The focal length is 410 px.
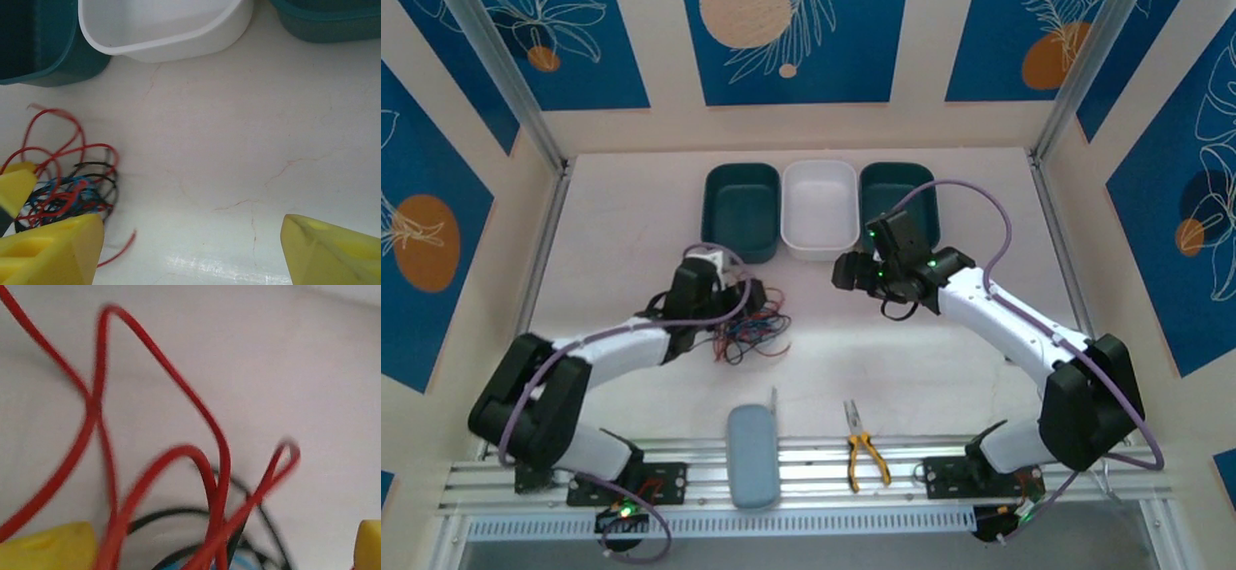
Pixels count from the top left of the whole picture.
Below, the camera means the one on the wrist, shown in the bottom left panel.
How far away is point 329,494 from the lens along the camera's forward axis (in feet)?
0.675

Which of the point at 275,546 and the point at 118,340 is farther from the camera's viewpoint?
the point at 275,546

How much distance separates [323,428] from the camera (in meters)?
0.211

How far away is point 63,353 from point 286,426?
0.356 ft

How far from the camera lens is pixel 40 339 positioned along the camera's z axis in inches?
5.67

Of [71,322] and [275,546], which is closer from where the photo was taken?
[71,322]

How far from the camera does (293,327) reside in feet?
0.696

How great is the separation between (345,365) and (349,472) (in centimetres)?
6.1

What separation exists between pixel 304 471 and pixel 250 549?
0.049 meters

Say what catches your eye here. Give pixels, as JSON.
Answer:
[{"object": "cables", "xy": [198, 557]}]

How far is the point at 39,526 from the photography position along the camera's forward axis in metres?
0.140

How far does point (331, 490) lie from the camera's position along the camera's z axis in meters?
0.207

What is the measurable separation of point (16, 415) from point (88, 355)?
0.034 metres

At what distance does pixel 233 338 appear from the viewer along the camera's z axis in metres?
0.191

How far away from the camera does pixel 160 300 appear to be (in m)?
0.174

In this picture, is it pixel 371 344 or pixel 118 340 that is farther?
pixel 371 344

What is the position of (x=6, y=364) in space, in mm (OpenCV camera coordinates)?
(-62, -22, 141)

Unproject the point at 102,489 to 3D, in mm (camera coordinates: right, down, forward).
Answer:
(-31, 22, 151)
